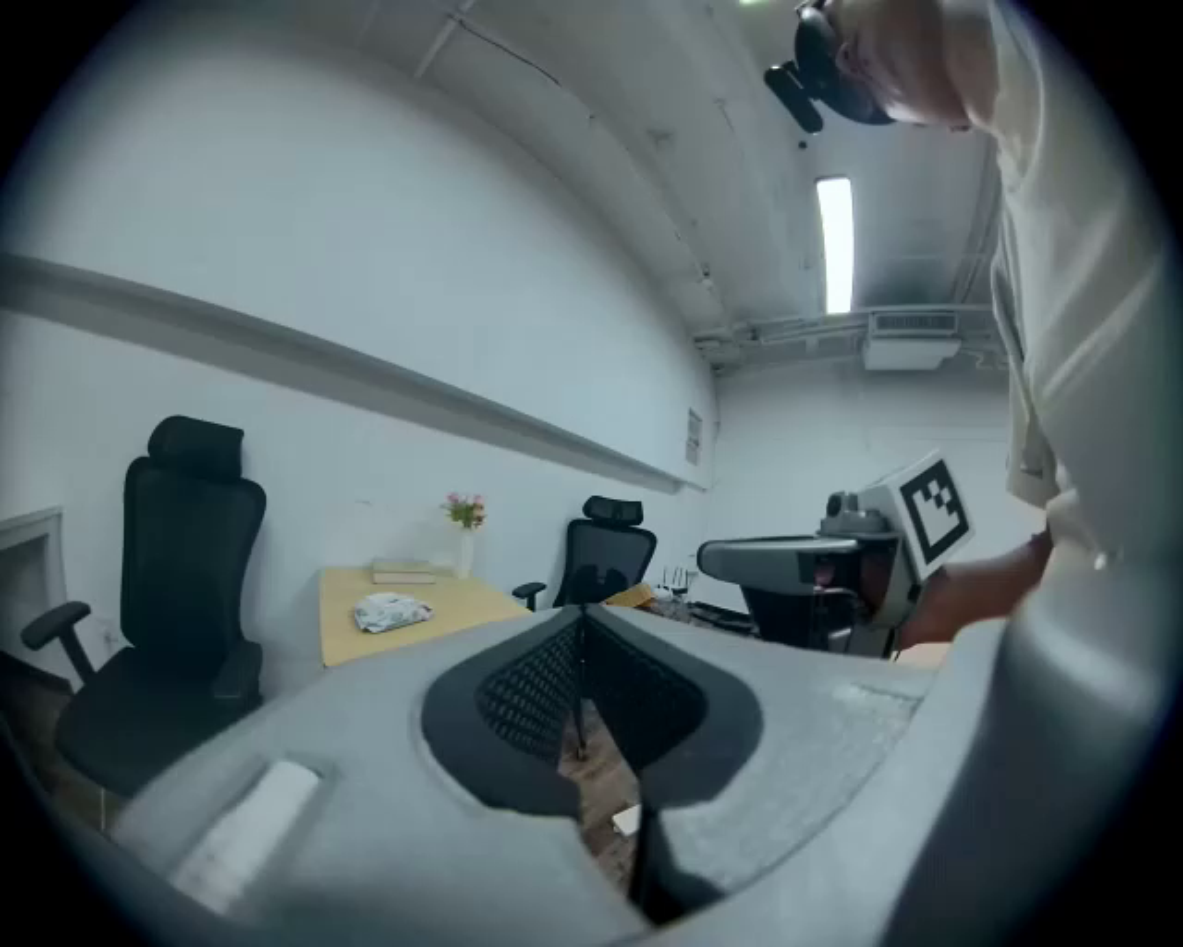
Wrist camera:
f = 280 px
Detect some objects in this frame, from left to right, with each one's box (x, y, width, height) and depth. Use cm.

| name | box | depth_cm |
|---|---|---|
| book | [372, 560, 77, 24] | 80.0 |
| flower vase | [455, 527, 20, 52] | 104.0 |
| black office chair | [512, 496, 146, 114] | 155.3 |

